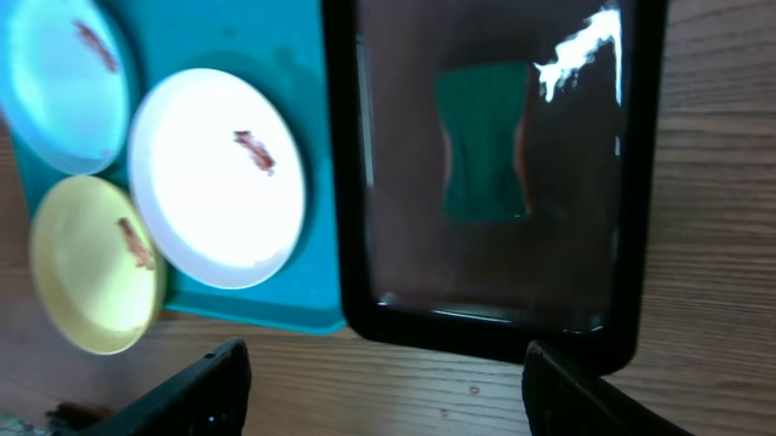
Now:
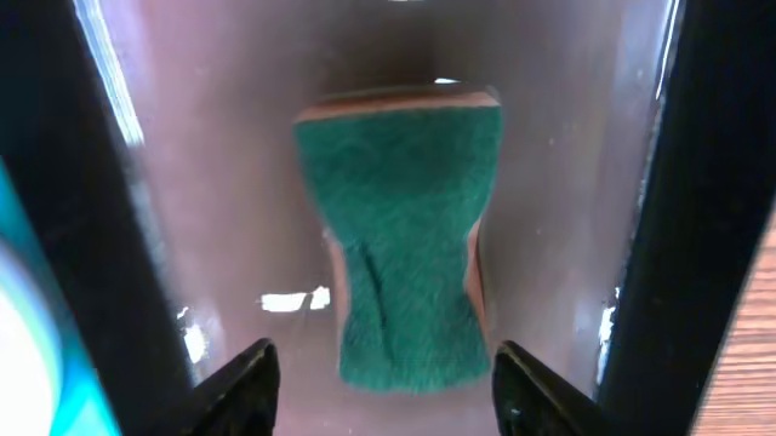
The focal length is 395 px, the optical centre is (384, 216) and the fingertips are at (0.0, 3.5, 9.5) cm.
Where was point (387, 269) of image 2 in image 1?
[470, 146]
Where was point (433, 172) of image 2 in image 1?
[493, 95]
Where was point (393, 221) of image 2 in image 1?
[474, 121]
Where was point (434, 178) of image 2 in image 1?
[493, 99]
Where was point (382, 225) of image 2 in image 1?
[469, 124]
